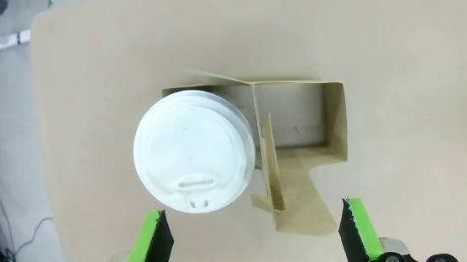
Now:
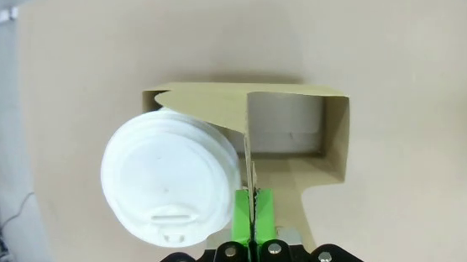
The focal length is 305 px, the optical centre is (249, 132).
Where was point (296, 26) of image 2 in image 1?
[323, 27]
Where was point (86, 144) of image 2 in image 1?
[108, 158]
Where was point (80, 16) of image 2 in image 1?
[98, 25]
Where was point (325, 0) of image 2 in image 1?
[348, 0]
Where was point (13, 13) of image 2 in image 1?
[21, 38]
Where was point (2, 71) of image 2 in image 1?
[12, 96]
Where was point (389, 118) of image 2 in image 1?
[419, 116]
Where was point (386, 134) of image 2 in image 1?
[417, 133]
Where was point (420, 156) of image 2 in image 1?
[450, 153]
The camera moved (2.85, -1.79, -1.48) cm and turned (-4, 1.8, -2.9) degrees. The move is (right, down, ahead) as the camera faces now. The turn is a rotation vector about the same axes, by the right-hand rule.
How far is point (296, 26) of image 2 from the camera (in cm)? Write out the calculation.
In image 1: (323, 27)
Lens distortion: too large to triangulate
Estimated depth ≈ 37.4 cm
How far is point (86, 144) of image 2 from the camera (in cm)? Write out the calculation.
In image 1: (108, 158)
Lens distortion: too large to triangulate
Estimated depth ≈ 39.7 cm
